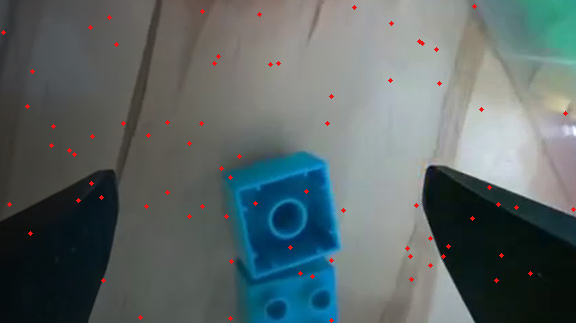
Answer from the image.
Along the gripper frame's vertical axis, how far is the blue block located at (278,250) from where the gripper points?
down 1.4 in
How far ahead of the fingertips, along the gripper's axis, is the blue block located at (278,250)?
about 1.1 in
